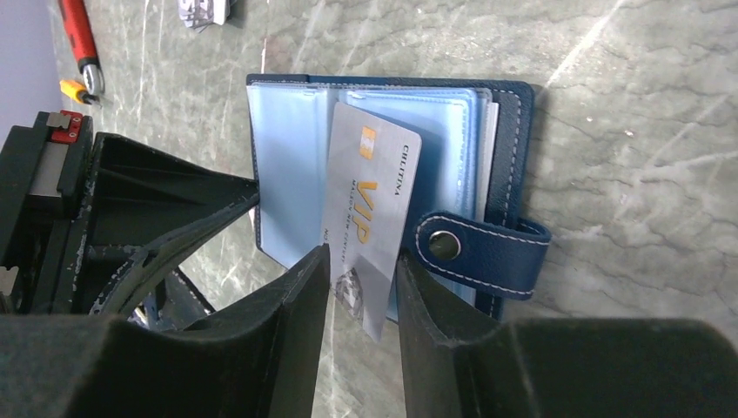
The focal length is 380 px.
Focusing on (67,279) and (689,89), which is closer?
(689,89)

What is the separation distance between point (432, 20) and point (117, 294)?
15.0 cm

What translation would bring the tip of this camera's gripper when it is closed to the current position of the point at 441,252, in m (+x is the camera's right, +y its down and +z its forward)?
(0.026, -0.005, -0.032)

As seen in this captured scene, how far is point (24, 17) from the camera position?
504 millimetres

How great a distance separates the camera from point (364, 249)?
148mm

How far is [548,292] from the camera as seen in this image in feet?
0.404

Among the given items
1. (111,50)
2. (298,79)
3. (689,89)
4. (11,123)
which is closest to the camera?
(689,89)

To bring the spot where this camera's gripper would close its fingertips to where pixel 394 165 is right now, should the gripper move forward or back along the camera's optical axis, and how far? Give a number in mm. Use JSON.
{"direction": "back", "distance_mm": 22}

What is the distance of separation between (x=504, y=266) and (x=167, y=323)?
1.329 feet

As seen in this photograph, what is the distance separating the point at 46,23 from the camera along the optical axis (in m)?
0.520

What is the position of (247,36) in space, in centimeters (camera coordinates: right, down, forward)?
(-7.1, -9.4, 20.7)

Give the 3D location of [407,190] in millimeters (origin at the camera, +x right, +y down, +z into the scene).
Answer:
(10, -6, 124)

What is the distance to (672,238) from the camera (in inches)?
3.87

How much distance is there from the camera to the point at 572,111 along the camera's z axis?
4.27 inches

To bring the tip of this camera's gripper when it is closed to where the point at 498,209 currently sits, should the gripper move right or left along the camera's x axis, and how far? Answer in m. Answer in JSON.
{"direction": "right", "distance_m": 0.044}

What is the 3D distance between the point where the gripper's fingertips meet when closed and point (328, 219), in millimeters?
26

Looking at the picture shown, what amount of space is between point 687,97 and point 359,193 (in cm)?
10.1

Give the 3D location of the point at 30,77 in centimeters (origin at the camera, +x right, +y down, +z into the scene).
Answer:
(-49.5, -18.5, 53.5)

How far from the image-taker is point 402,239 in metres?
0.137

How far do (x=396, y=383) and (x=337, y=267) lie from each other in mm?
66

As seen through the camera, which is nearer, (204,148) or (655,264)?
(655,264)

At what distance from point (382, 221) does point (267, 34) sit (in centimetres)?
12.5

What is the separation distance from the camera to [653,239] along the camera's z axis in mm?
101

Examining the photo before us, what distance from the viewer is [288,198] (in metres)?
0.195

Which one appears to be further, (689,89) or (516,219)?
(516,219)

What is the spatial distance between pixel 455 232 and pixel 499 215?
1.6 centimetres

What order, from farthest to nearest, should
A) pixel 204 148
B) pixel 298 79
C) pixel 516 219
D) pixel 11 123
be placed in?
pixel 11 123
pixel 204 148
pixel 298 79
pixel 516 219
